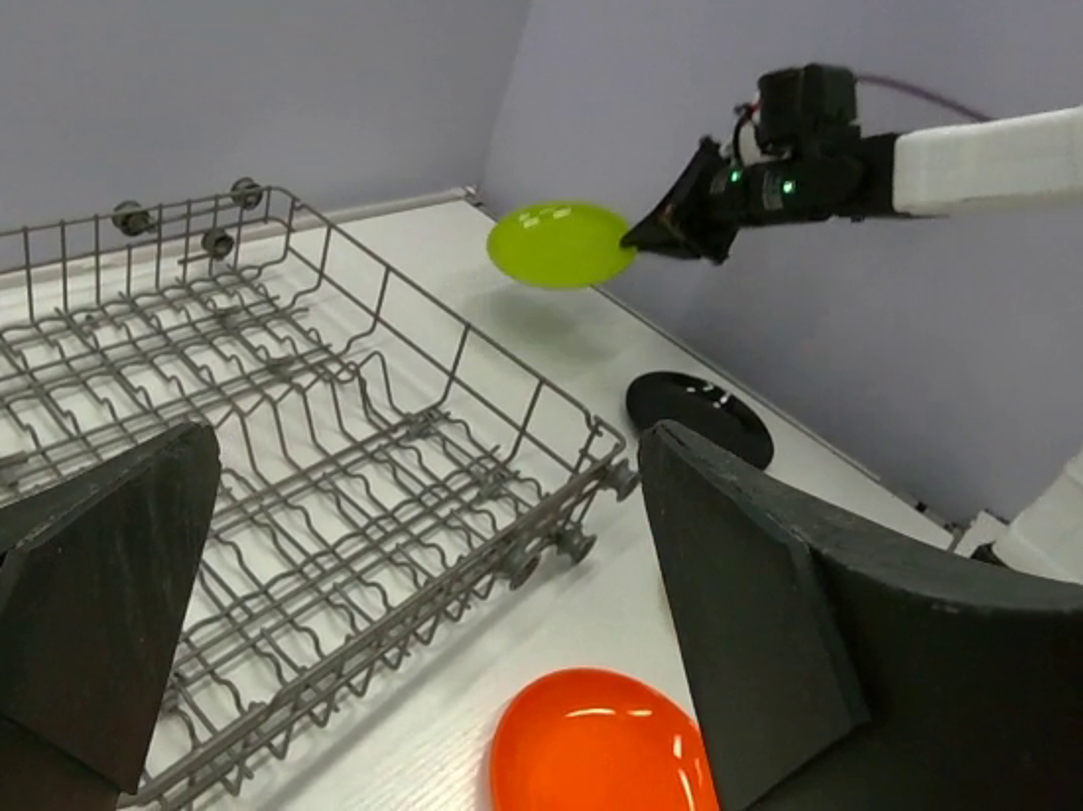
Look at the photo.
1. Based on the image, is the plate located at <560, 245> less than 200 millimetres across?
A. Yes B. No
A
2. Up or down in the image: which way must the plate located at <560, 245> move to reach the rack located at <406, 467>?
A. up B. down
B
